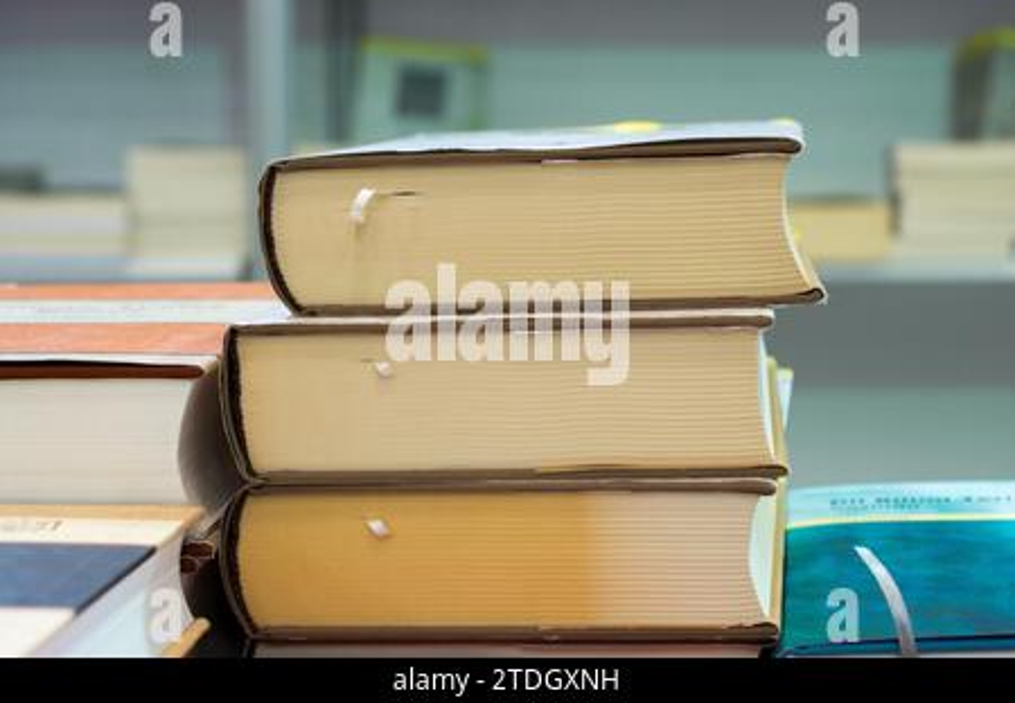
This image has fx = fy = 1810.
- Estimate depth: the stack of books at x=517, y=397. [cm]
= 55.0
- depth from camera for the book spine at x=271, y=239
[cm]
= 56.8
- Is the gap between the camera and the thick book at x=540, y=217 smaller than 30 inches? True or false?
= true
